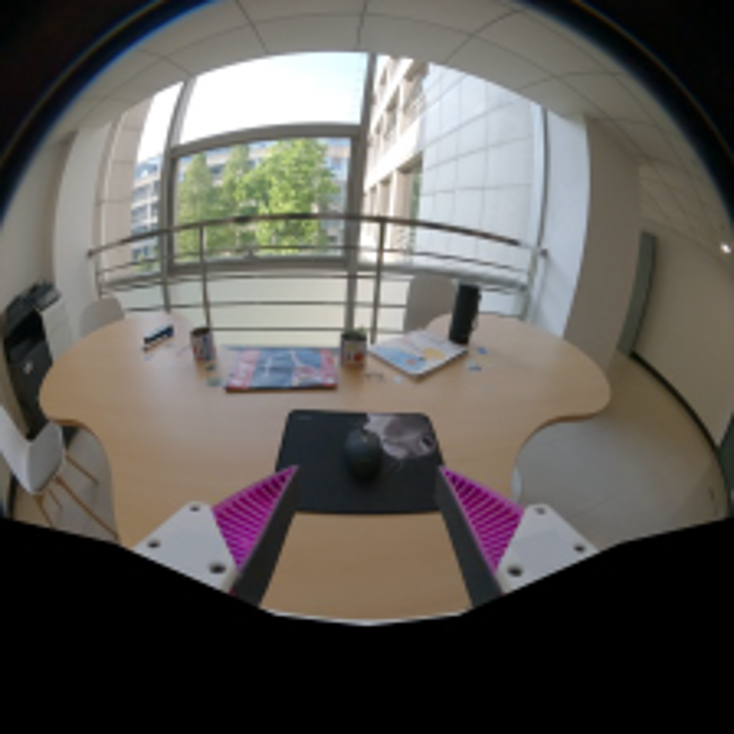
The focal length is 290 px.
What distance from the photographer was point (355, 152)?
1.571 meters

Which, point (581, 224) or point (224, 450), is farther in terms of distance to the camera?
point (581, 224)

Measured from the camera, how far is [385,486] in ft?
1.443

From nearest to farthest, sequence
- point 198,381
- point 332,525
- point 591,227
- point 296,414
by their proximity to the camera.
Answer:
1. point 332,525
2. point 296,414
3. point 198,381
4. point 591,227

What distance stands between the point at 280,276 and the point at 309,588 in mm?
1972

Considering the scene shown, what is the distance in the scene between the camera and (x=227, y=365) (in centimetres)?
73.0

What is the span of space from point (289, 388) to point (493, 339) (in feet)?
2.572

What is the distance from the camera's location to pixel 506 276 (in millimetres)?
2179

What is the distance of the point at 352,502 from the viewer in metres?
0.408

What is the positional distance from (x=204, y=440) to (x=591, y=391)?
43.69 inches

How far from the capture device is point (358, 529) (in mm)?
369

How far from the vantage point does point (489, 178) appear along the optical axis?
247.5 centimetres

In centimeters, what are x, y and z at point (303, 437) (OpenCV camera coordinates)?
(-12.2, 13.6, 52.5)

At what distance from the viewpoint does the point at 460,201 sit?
315.9 cm

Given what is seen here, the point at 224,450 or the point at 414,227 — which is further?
the point at 414,227

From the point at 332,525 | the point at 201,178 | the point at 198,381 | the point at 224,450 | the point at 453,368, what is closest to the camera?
the point at 332,525

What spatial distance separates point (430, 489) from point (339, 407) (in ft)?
0.889

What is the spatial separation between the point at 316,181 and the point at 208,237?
881 mm

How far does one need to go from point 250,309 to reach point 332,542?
2.007 m

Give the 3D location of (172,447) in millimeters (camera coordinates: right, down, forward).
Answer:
(-383, 159, 448)

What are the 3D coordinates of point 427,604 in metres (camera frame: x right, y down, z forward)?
(0.077, 0.306, 0.261)

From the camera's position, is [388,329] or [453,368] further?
[388,329]

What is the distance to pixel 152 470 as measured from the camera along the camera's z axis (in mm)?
388
